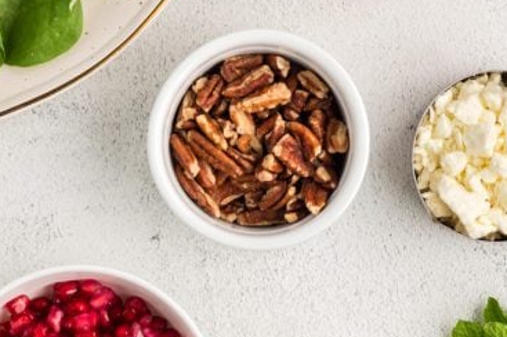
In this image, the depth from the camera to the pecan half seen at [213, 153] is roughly 0.708 metres.
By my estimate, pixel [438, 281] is 0.745 metres from the camera.
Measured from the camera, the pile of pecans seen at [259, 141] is 0.715 metres away.
